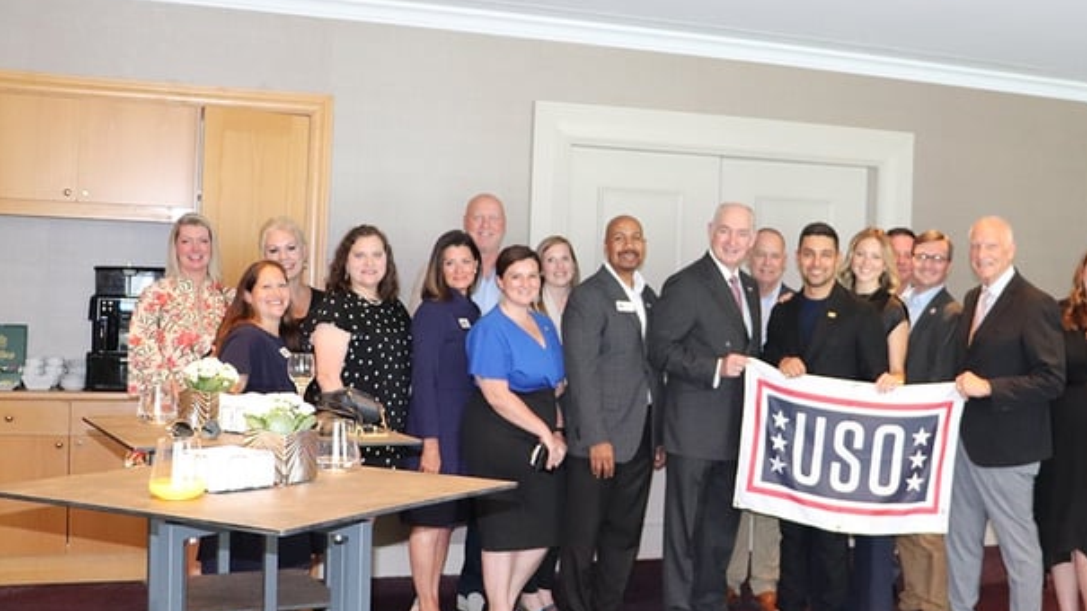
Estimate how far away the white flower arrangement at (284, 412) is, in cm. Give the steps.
Edge pixels: (245, 414), (316, 414)
Physical size ≈ 18.6 cm
Size in pixels = 316 - 245 = 71 px
Focal length ≈ 1350 px
Depth = focal length · physical size / size in pixels = 1350 · 18.6 / 71 = 353.7 cm
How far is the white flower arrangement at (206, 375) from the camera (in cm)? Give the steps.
Edge pixels: (180, 374), (239, 375)
Physical size ≈ 16.9 cm
Size in pixels = √((239 - 180)² + (375 - 374)²) = 59 px
Depth = focal length · physical size / size in pixels = 1350 · 16.9 / 59 = 386.7 cm
